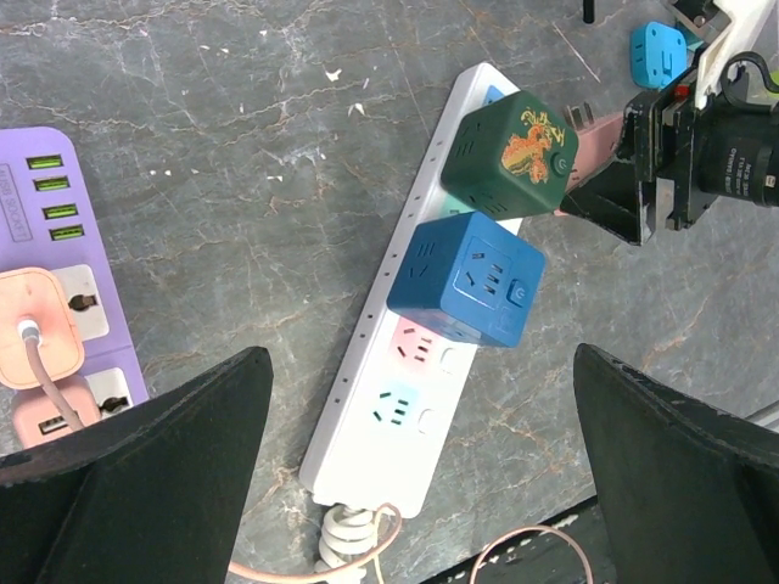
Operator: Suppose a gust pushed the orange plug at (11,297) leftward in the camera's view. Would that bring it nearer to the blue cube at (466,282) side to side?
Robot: no
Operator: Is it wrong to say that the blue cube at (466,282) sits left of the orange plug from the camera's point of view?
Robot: yes
